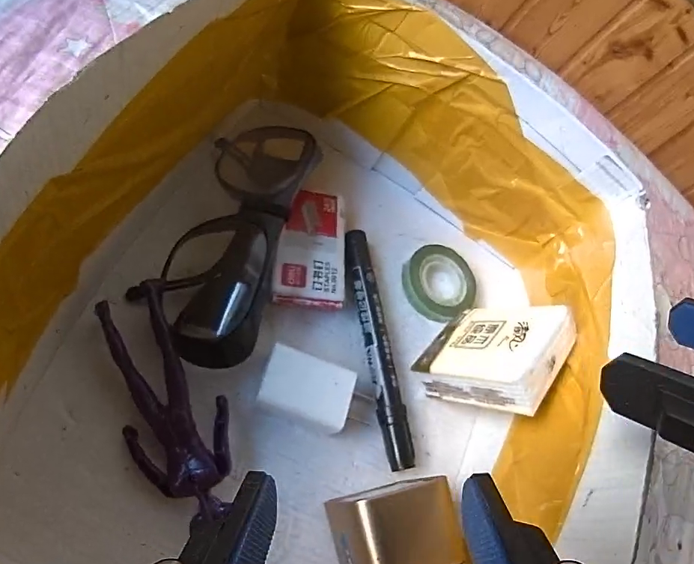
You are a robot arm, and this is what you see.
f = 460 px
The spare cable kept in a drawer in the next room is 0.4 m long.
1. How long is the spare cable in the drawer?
The spare cable is 0.4 m long.
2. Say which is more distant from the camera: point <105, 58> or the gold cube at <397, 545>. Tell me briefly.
The gold cube at <397, 545>.
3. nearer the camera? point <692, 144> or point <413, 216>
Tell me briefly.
That would be point <413, 216>.
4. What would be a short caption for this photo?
Assorted small items in a container
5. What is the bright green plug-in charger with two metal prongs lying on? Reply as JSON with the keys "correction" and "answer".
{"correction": "The charger is white, not bright green.", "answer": "the white floor of the container"}
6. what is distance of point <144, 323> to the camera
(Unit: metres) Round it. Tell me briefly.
About 0.20 m.
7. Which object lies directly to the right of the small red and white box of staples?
A black marker pen
